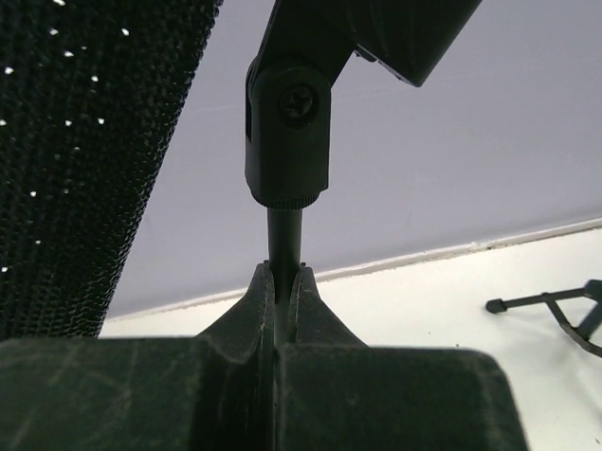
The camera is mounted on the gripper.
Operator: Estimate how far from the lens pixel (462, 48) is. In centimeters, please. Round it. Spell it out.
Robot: thirty-five centimetres
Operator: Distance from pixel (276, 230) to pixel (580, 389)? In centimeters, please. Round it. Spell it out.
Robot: forty-one centimetres
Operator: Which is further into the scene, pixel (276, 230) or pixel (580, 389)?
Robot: pixel (580, 389)
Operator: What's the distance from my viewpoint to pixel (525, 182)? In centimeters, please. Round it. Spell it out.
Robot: forty-eight centimetres
